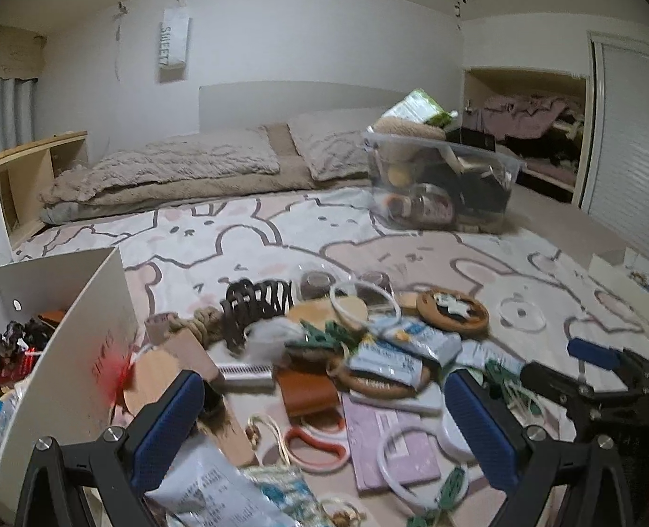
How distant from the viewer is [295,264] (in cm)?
46.2

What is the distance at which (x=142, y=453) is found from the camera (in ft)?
0.179

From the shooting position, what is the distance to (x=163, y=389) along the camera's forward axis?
0.628 feet

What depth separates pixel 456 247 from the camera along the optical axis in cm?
54.4

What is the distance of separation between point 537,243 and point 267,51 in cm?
124.2

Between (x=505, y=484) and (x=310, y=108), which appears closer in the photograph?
(x=505, y=484)

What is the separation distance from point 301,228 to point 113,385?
45.6 cm

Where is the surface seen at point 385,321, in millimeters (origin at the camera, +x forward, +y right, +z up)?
(291, 64, -60)

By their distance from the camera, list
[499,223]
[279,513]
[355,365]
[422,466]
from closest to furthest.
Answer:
[279,513], [422,466], [355,365], [499,223]

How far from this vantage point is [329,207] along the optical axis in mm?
709

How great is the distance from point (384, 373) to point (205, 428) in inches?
6.13

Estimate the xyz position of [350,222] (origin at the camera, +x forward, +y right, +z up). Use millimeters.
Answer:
(629, 56, 89)

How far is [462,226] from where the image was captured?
62.1 centimetres

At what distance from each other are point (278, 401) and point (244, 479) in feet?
0.293

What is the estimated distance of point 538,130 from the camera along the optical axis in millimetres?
940

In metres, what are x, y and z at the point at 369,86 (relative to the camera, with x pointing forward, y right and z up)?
(1.209, 0.219, 0.872)

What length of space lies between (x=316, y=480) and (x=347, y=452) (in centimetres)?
3.3

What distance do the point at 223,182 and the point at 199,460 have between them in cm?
78.8

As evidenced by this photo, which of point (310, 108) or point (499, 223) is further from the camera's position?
point (310, 108)

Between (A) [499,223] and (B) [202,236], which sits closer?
(B) [202,236]

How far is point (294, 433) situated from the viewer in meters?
0.199

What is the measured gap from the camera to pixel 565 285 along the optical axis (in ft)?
1.324

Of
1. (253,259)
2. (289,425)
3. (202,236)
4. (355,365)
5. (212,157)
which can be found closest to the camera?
(289,425)
